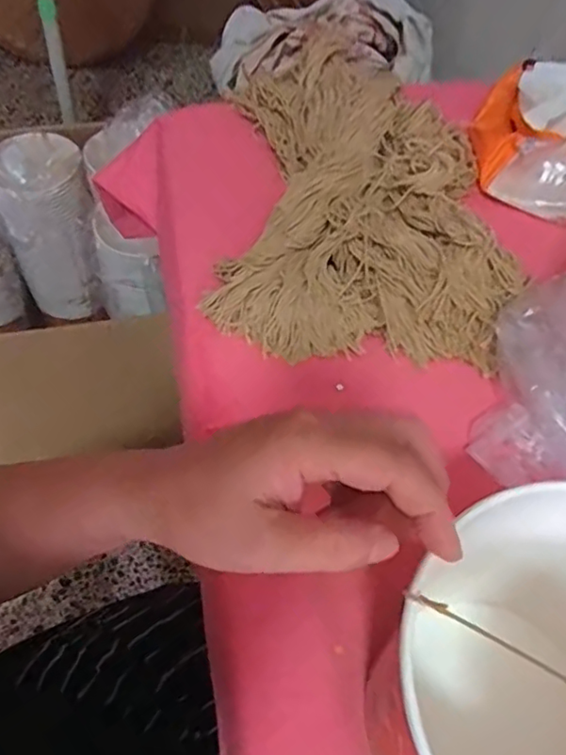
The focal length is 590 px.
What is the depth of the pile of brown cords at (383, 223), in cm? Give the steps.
Edges: (327, 27), (327, 357)
Real size ≈ 27.6 cm
Size in the image = 357 - 27 = 330 px
Depth = focal length × real size / size in the image = 590 × 27.6 / 330 = 49.3 cm
